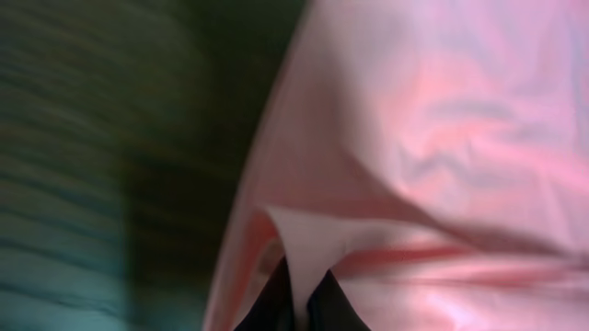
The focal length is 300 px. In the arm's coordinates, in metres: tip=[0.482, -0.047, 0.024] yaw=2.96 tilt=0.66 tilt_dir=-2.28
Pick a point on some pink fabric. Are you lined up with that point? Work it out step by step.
Pink fabric: at (416, 183)
Spot straight below the gripper: (274, 258)
Error right in the image ≈ 0.072 m
Error up in the image ≈ 0.030 m
Image right, in the arm's axes = (cos(yaw), sin(yaw)) = (cos(2.96), sin(2.96)) = (-0.984, 0.181)
Image up, in the arm's axes = (-sin(yaw), cos(yaw)) = (-0.181, -0.984)
Move = error right × image right + error up × image up = 0.072 × (-0.984, 0.181) + 0.030 × (-0.181, -0.984) = (-0.076, -0.016) m
Target = tip + move = (0.482, -0.047) + (-0.076, -0.016) = (0.406, -0.063) m
Length of the move = √((-0.076)² + (-0.016)²) = 0.078 m
Lined up (within 0.02 m)? 0.078 ≥ 0.02, so no
